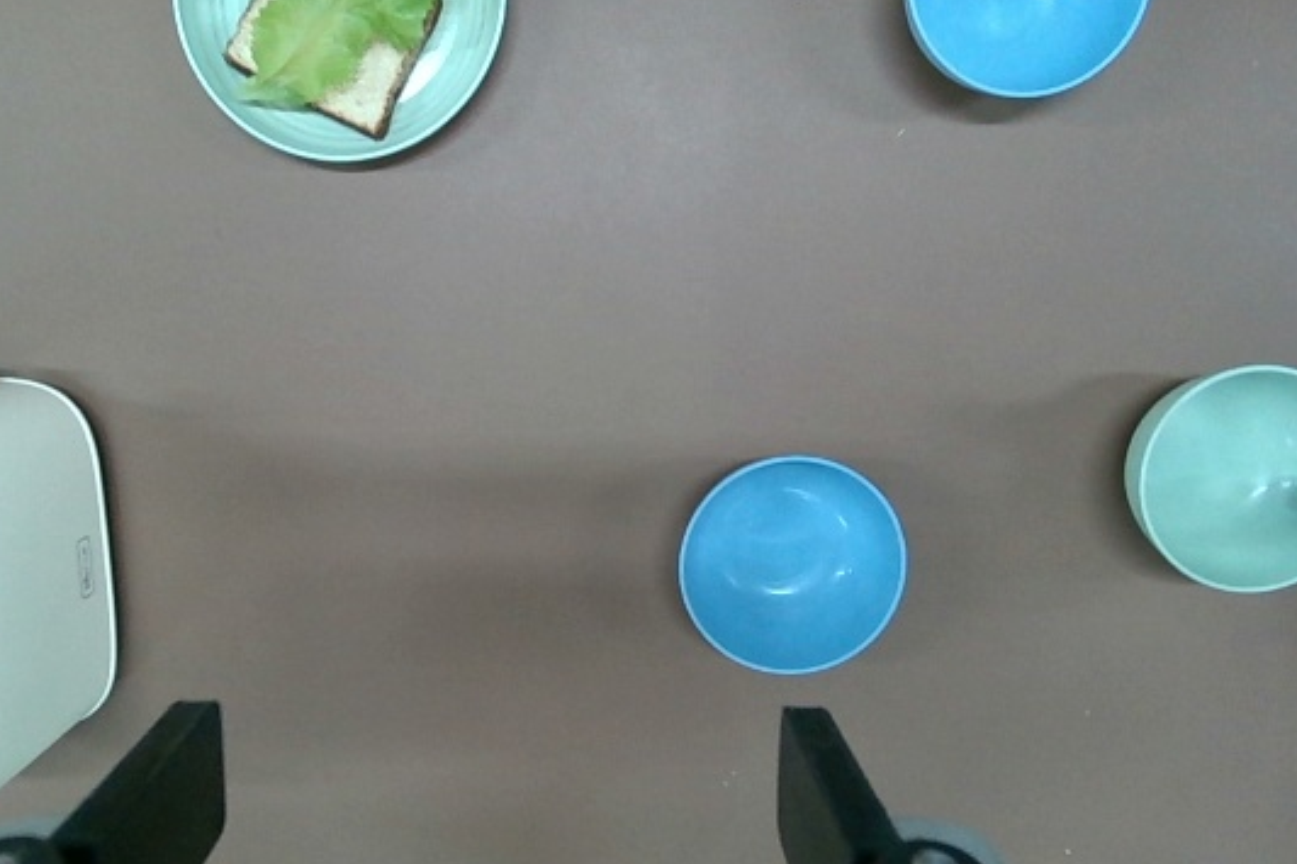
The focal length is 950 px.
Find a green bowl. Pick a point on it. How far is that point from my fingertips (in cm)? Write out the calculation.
Where the fingertips would meet: pixel (505, 727), depth ≈ 16.4 cm
Green bowl: pixel (1239, 480), depth ≈ 59.1 cm
Forward = object depth - fingertip depth = 59.1 - 16.4 = 42.7 cm
Right of the fingertips ≈ 43.8 cm
Down from the fingertips ≈ 0.7 cm
Distance = sqrt(forward^2 + right^2 + down^2) = sqrt(42.7^2 + 43.8^2 + 0.7^2) = 61.2 cm
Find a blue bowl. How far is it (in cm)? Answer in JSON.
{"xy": [789, 563], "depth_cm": 60.2}
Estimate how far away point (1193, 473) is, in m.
0.59
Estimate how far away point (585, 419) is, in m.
0.61
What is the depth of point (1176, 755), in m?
0.62
